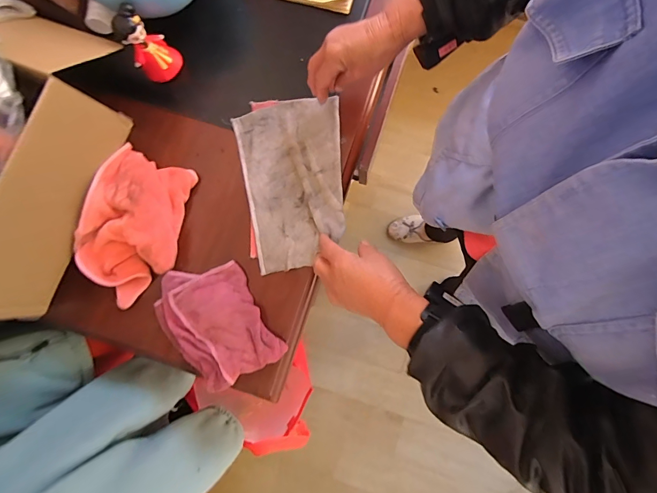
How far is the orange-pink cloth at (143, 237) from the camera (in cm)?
48.7
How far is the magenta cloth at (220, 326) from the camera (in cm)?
47.5
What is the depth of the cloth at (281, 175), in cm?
52.1
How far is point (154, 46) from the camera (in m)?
0.481
